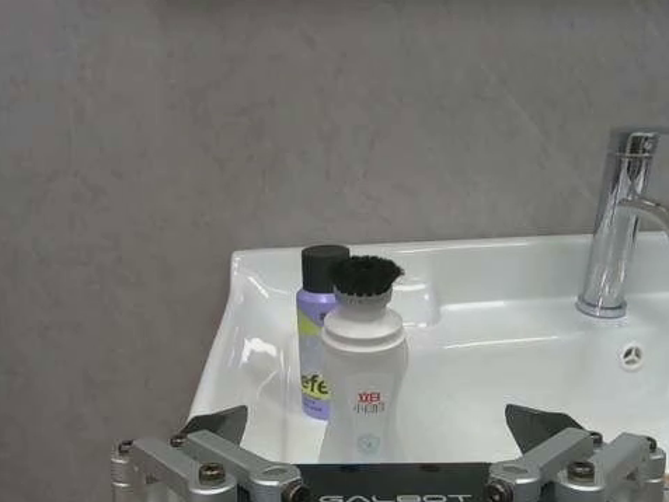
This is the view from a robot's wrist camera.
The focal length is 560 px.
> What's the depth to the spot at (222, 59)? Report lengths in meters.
The spot at (222, 59) sits about 0.555 m away.
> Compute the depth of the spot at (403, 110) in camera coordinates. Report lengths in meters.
It's 0.582 m away.
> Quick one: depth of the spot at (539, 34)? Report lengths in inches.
It's 22.6 in away.
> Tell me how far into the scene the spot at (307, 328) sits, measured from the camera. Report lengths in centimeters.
37.5 cm or so.
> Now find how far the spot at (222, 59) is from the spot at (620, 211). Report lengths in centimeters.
Looks like 41.6 cm.
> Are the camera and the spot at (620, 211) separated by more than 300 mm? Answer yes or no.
yes
